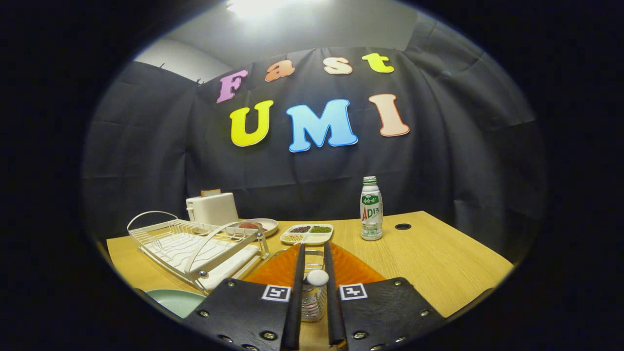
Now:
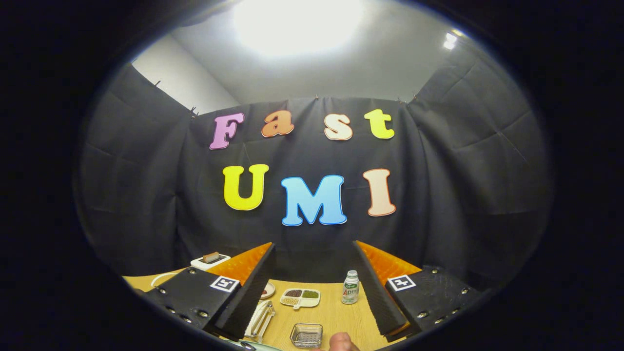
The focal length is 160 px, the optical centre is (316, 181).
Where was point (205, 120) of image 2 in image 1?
[211, 83]
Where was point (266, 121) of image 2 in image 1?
[269, 70]
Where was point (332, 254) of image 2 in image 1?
[346, 183]
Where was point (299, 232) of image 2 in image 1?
[308, 159]
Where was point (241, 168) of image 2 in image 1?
[246, 109]
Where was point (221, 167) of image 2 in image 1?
[228, 113]
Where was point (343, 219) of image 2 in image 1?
[354, 139]
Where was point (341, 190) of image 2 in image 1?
[348, 111]
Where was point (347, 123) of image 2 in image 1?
[346, 62]
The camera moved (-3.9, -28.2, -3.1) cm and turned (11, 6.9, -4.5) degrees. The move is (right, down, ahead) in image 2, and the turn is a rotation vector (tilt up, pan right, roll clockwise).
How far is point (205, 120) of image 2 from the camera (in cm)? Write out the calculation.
In image 1: (211, 83)
Lens distortion: too large to triangulate
Estimated depth ≈ 93.2 cm
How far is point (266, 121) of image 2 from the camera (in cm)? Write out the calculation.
In image 1: (269, 70)
Lens distortion: too large to triangulate
Estimated depth ≈ 92.9 cm
